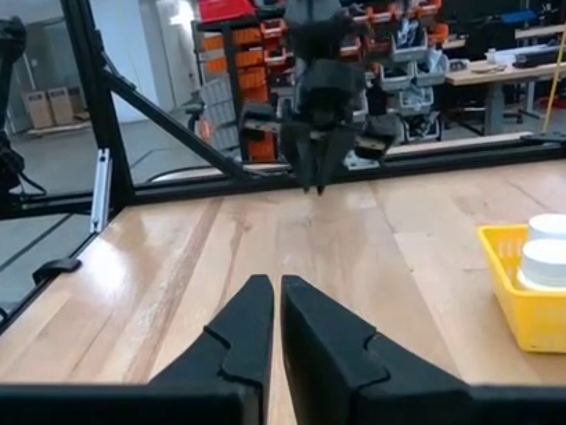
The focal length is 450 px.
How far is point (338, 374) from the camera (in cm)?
6.3
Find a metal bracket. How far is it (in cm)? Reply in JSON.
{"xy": [103, 165], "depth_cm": 75.9}
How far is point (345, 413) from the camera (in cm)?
6.2
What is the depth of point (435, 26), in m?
2.198
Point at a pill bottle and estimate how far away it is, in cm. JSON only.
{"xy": [554, 256], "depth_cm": 30.4}
